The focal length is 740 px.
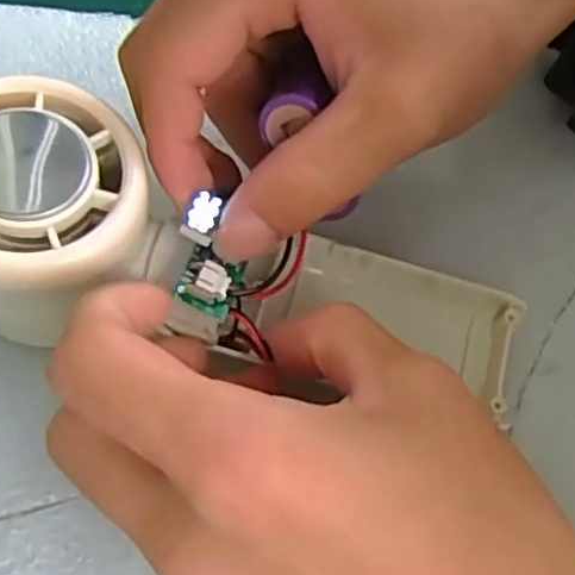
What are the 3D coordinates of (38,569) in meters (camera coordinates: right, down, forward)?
(-0.065, 0.074, 0.189)

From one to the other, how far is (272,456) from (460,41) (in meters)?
0.114

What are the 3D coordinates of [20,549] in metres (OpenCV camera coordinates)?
(-0.070, 0.069, 0.191)

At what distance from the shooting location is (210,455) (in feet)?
0.432

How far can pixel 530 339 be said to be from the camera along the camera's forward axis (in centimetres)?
22.7

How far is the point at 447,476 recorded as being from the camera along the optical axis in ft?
0.459

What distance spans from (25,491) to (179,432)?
8.8 centimetres

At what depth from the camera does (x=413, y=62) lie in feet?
0.586

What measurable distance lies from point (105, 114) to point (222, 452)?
0.102 meters

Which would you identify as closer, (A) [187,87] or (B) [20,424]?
(A) [187,87]

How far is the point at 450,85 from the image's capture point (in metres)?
0.185

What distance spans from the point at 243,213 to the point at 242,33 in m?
0.041

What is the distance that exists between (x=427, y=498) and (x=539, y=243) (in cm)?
13.5

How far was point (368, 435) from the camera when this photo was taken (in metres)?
0.141

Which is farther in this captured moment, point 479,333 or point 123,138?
point 479,333

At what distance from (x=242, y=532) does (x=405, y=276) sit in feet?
0.360

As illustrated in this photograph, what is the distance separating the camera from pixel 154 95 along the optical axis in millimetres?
180

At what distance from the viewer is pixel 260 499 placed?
131mm

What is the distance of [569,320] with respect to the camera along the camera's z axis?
0.230m

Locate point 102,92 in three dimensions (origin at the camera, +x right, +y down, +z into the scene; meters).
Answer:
(-0.063, -0.067, 0.264)
